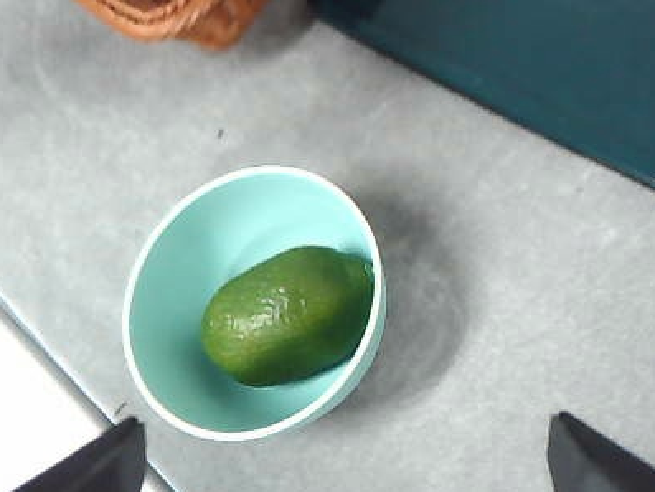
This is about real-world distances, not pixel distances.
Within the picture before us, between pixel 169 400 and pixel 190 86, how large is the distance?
0.671 feet

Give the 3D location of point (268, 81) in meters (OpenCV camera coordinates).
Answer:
(-0.033, -0.093, 0.422)

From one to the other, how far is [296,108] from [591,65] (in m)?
0.154

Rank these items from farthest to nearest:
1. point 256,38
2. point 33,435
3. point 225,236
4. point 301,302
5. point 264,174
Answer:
point 256,38, point 33,435, point 225,236, point 264,174, point 301,302

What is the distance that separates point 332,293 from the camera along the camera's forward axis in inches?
12.38

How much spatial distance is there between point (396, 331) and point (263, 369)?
0.216ft

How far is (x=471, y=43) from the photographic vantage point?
1.239 feet

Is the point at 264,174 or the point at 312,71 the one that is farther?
the point at 312,71

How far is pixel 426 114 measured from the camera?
0.377m

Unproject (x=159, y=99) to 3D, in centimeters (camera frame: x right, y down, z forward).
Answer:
(-10.0, -8.7, 44.8)

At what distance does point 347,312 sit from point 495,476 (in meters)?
0.091

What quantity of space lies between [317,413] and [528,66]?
0.644ft

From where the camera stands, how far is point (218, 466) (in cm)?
35.3

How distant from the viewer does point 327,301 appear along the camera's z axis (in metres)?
0.313

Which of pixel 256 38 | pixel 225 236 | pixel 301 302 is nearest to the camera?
pixel 301 302

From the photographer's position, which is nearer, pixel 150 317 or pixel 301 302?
pixel 301 302

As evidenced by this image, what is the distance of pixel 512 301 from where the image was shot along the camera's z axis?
327 mm

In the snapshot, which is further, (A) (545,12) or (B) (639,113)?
(A) (545,12)

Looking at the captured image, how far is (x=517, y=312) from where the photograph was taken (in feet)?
1.066

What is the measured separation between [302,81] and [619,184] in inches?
7.01

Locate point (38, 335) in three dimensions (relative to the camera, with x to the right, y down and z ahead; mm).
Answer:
(-160, 50, 418)

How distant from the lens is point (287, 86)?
1.365ft

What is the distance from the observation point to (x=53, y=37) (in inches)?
19.72
